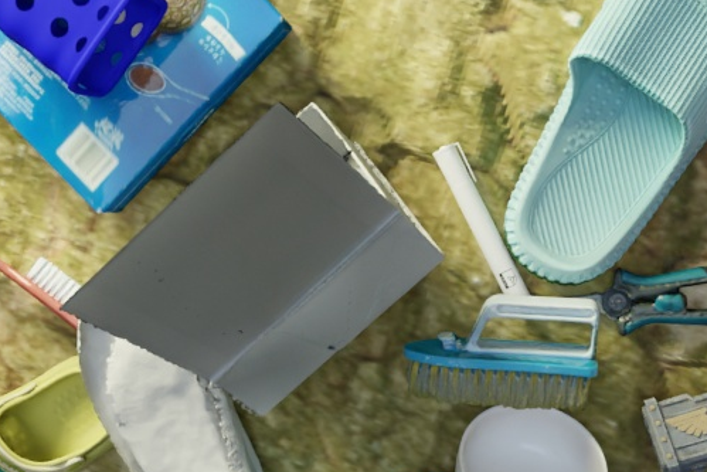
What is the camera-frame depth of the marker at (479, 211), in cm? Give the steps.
Edge pixels: (443, 145), (514, 295)
Physical size across the view ≈ 12.0 cm
Size in pixels = √((514 − 443)² + (295 − 145)²) = 166 px
Focal length ≈ 1300 px
Depth = focal length × physical size ÷ size in pixels = 1300 × 12.0 ÷ 166 = 94.0 cm
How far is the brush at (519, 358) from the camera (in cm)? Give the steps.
Edge pixels: (429, 367), (595, 375)
Physical size across the view ≈ 11.8 cm
Size in pixels = √((595 − 429)² + (375 − 367)²) = 166 px
Depth = focal length × physical size ÷ size in pixels = 1300 × 11.8 ÷ 166 = 92.4 cm
